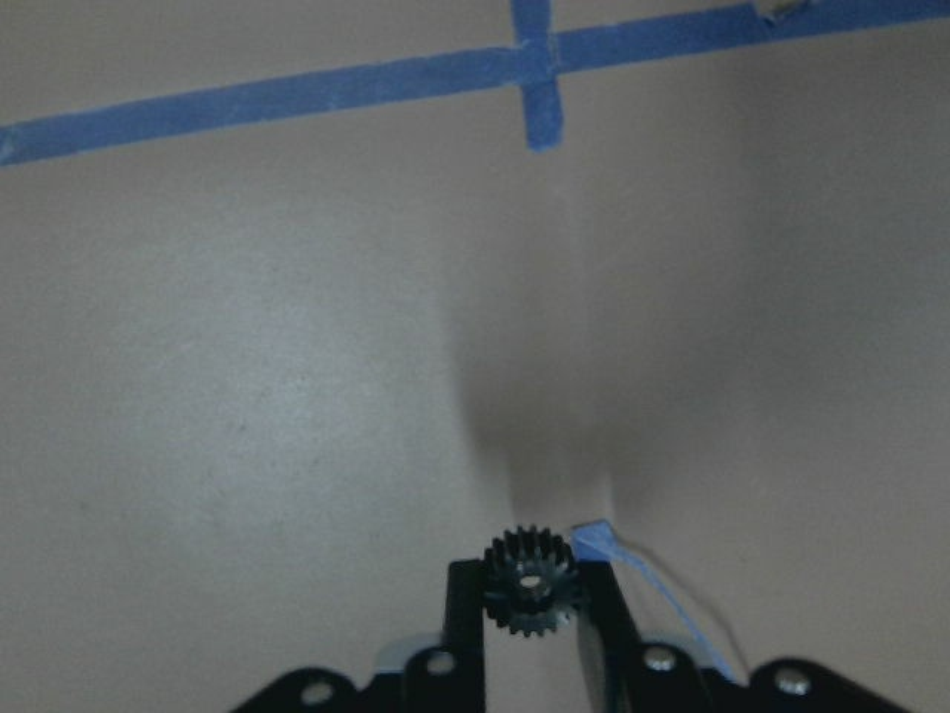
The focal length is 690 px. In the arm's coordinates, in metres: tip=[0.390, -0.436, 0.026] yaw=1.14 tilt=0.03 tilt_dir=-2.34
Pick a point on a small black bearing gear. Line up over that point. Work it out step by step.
Small black bearing gear: pixel (532, 583)
Going straight down, the gripper lands at: (528, 605)
Offset right in the image ≈ 0.000 m
Offset up in the image ≈ 0.008 m
Image right, in the arm's axes = (cos(yaw), sin(yaw)) = (cos(1.14), sin(1.14)) = (0.418, 0.909)
Image up, in the arm's axes = (-sin(yaw), cos(yaw)) = (-0.909, 0.418)
Move = offset right * image right + offset up * image up = 0.000 * (0.418, 0.909) + 0.008 * (-0.909, 0.418) = (-0.007, 0.003) m
Goal = tip + move = (0.390, -0.436) + (-0.007, 0.003) = (0.383, -0.433) m
Length of the move = sqrt((-0.007)^2 + 0.003^2) = 0.008 m
Already lined up (within 0.02 m)? 0.008 < 0.02, so yes
